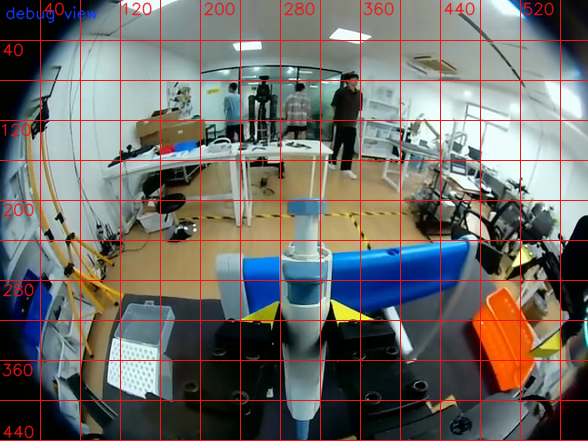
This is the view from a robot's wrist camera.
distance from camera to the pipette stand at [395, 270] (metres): 0.17
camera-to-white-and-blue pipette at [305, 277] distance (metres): 0.08
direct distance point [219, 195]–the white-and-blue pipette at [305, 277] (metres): 2.17
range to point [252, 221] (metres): 1.96
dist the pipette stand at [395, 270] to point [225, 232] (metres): 1.82
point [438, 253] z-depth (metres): 0.17
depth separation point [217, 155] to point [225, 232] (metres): 0.40
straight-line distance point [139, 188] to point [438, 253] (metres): 3.16
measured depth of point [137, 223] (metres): 1.79
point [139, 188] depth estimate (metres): 2.01
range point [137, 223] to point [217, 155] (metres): 1.54
